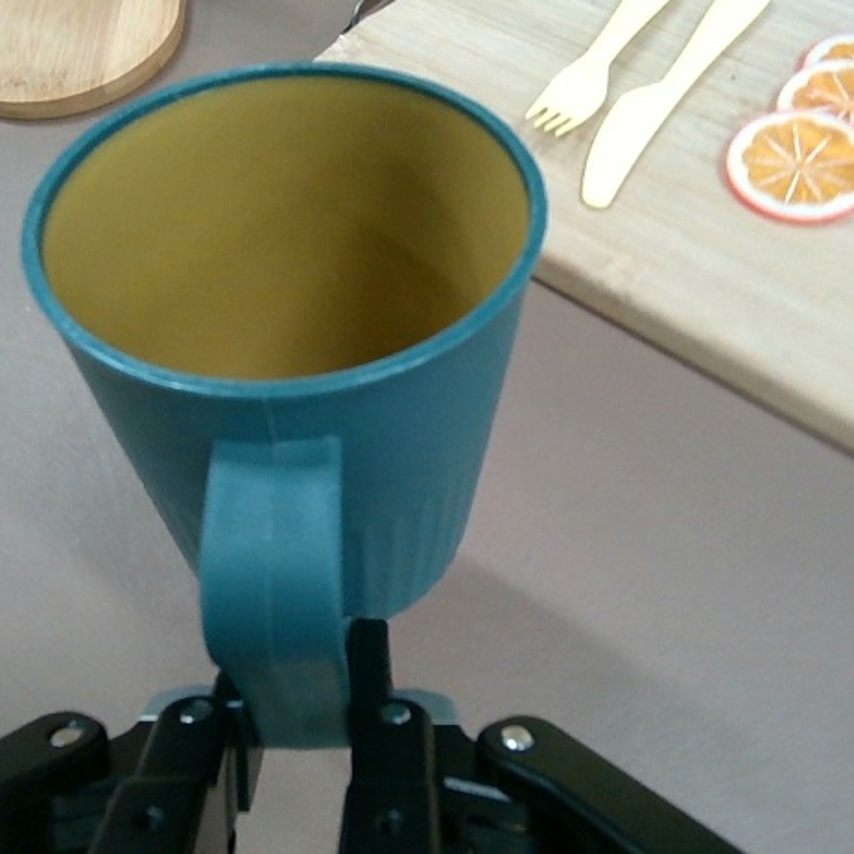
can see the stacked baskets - NO
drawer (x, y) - can't see any drawer
handle pixel - 273,580
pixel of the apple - not in the image
cup position in the image - 286,321
